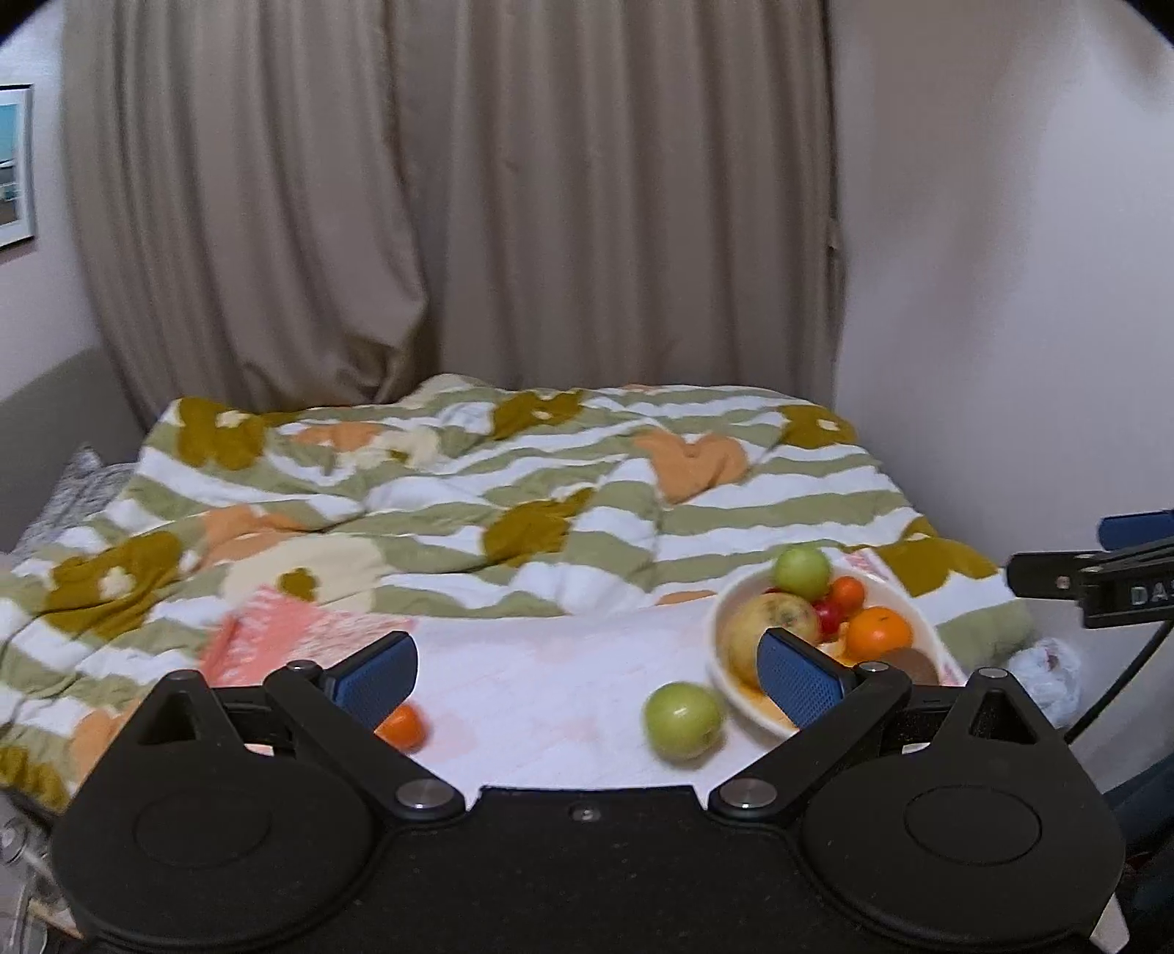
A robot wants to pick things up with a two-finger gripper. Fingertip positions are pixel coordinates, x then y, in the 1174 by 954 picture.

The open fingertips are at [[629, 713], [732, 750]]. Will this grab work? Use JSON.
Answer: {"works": true}

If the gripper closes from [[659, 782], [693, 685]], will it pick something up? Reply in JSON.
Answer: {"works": true}

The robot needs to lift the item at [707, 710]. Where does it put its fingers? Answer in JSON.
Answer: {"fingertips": [[632, 707], [731, 752]]}

